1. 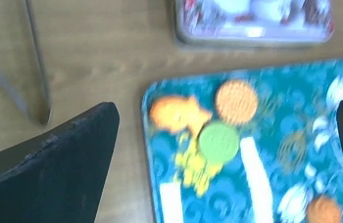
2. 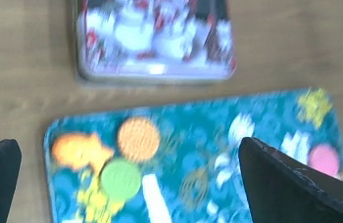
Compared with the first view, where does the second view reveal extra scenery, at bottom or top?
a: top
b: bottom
a
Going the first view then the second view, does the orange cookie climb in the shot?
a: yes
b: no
b
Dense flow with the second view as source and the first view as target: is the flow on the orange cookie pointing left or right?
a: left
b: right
b
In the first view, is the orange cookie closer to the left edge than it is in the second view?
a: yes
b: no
b
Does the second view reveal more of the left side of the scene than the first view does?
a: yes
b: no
b
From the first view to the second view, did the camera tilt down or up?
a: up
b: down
a
